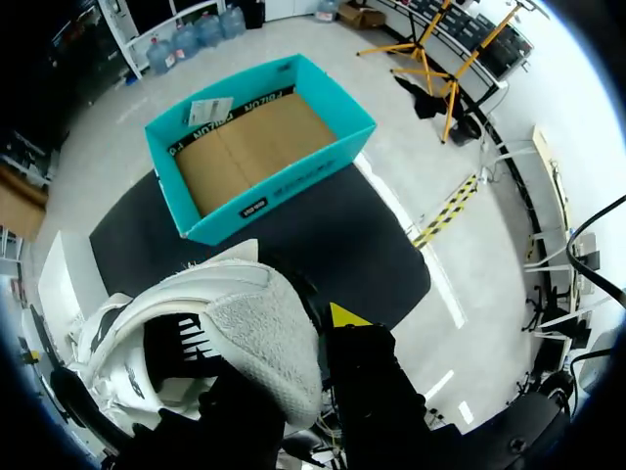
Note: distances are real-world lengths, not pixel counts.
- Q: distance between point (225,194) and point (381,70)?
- 215.6 cm
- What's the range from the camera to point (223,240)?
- 43.1 cm
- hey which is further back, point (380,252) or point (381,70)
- point (381,70)
